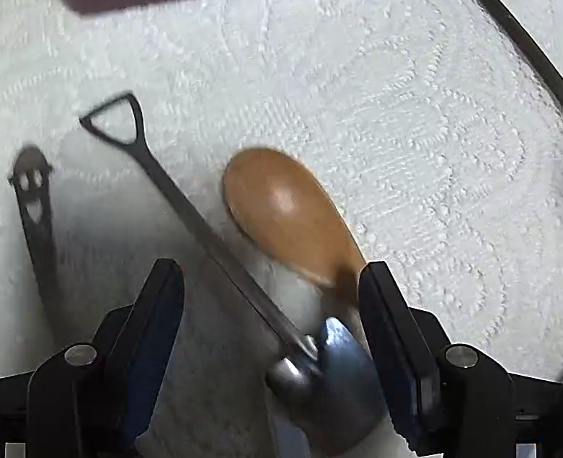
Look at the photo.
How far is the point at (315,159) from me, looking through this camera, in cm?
about 16.6cm
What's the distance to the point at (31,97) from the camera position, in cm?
about 15.5cm
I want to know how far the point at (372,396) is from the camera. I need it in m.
about 0.144m
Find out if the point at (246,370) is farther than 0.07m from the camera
yes
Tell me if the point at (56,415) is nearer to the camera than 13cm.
yes
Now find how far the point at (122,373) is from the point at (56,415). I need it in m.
about 0.017m
